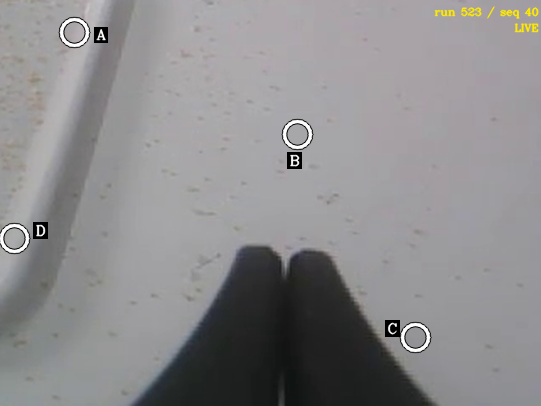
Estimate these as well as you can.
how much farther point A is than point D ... 10.2 centimetres.
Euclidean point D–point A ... 14.6 centimetres.
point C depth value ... 31.5 centimetres.
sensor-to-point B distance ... 39.1 centimetres.
